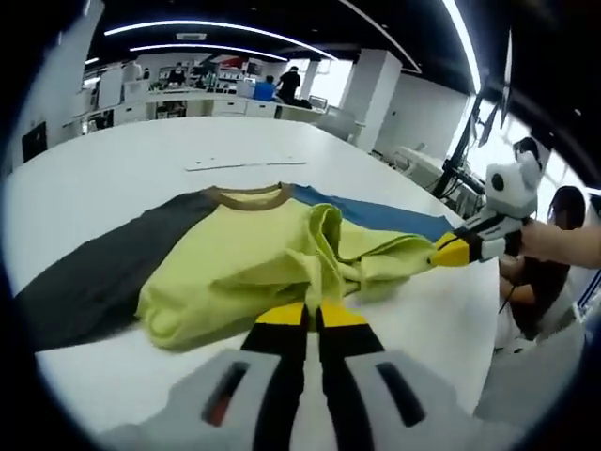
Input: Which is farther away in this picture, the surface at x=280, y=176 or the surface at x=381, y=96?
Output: surface at x=381, y=96
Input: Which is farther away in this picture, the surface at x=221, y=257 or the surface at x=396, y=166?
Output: surface at x=396, y=166
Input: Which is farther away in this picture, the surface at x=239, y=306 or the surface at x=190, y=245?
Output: surface at x=190, y=245
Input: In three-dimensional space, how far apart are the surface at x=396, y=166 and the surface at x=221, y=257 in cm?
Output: 311.4
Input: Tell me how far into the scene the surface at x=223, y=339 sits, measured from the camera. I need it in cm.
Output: 12.6
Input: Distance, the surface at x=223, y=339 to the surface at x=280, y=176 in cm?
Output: 32.0
